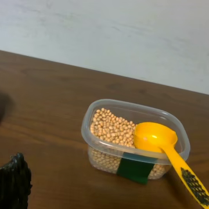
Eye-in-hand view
Do you know how far the fingertips are from the tub near (x=93, y=113)? Round it. Don't use digits.
Answer: Eight inches.
